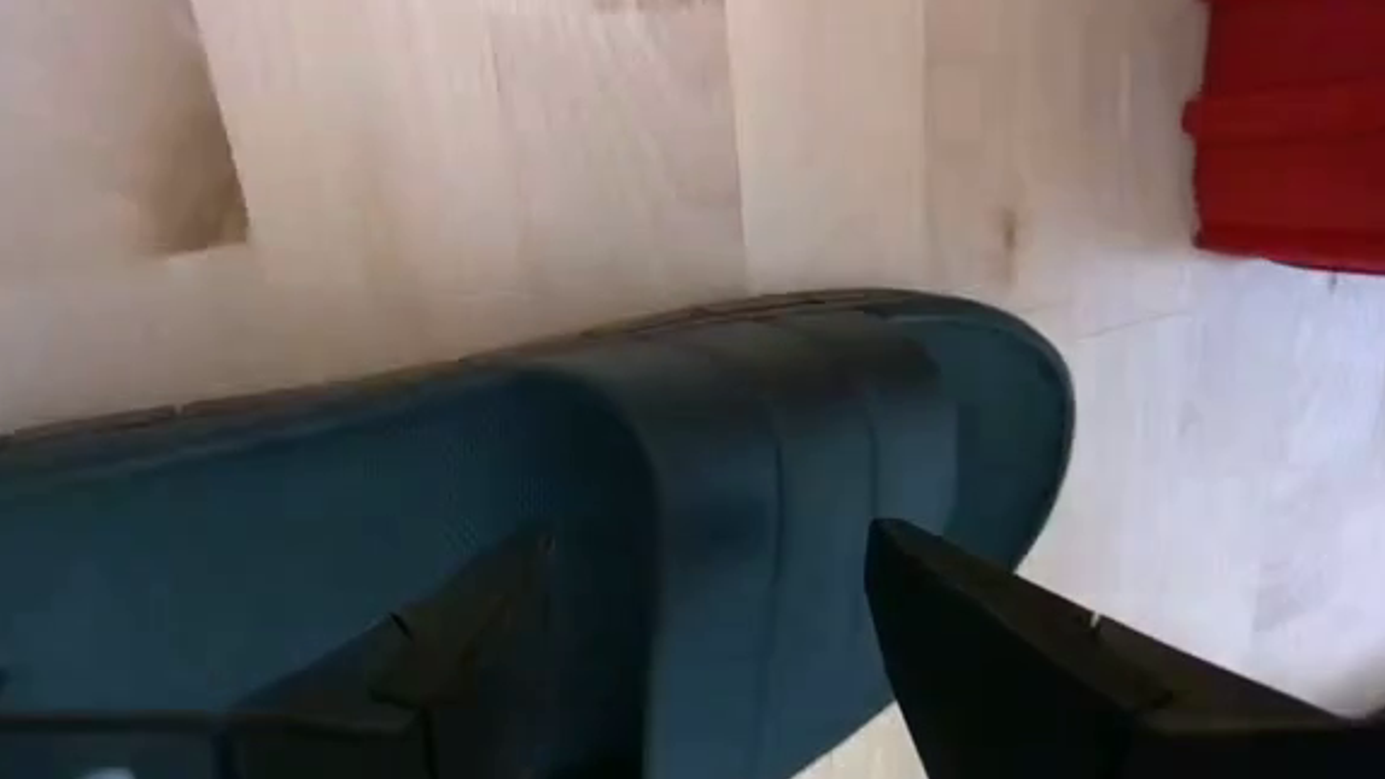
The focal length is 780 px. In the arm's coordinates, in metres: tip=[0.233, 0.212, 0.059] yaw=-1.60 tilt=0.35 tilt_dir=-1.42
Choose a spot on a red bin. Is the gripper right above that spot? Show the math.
Red bin: pixel (1294, 116)
Spot straight below the gripper: (575, 405)
Gap right in the image ≈ 0.171 m
Gap up in the image ≈ 0.063 m
Image right, in the arm's axes = (cos(yaw), sin(yaw)) = (cos(-1.60), sin(-1.60)) = (-0.029, -1.000)
Image up, in the arm's axes = (-sin(yaw), cos(yaw)) = (1.000, -0.029)
Move = gap right * image right + gap up * image up = 0.171 * (-0.029, -1.000) + 0.063 * (1.000, -0.029) = (0.058, -0.173) m
Target = tip + move = (0.233, 0.212) + (0.058, -0.173) = (0.291, 0.039) m
Distance to move = sqrt(0.058^2 + (-0.173)^2) = 0.182 m
Lined up (within 0.02 m)? 0.182 >= 0.02, so no
